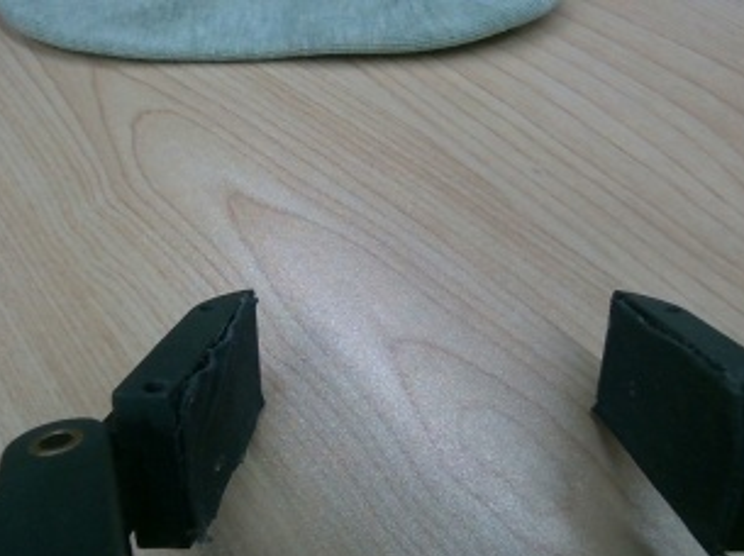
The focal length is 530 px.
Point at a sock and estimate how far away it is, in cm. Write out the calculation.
Location: (135, 30)
Opposite edges: (18, 30), (503, 30)
Size in pixels = 503 - 18 = 485 px
Physical size ~ 14.7 cm
Distance from the camera = focal length * physical size / size in pixels = 530 * 14.7 / 485 = 16.1 cm
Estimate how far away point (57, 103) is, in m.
0.151
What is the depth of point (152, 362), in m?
0.068
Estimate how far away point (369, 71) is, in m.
0.155
